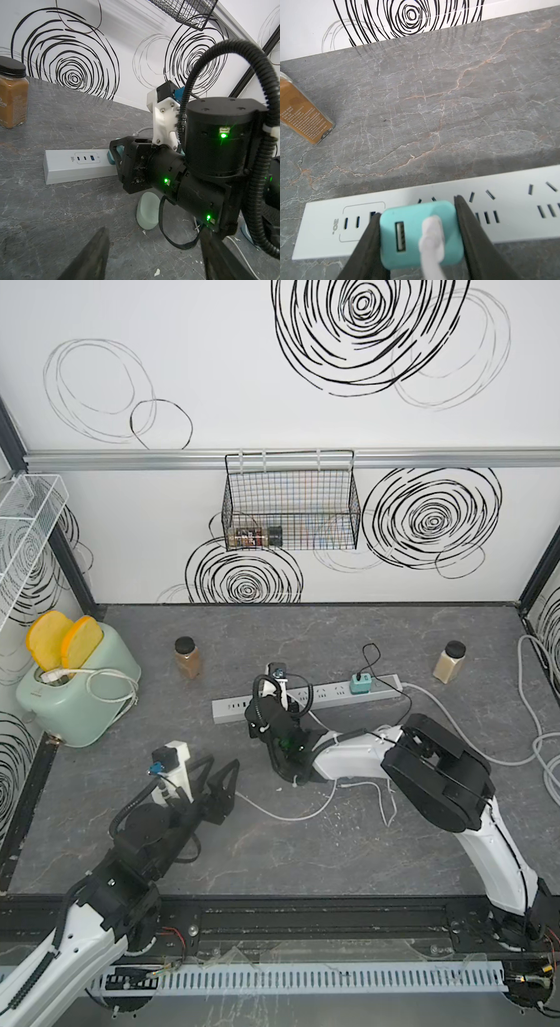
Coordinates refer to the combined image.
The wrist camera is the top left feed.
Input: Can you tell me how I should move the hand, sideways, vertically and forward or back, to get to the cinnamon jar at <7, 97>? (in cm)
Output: Left: 23.8cm, up: 3.4cm, forward: 19.6cm
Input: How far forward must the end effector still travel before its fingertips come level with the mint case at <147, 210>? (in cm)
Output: 12.4cm
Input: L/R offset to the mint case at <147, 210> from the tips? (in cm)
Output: Left: 1.0cm
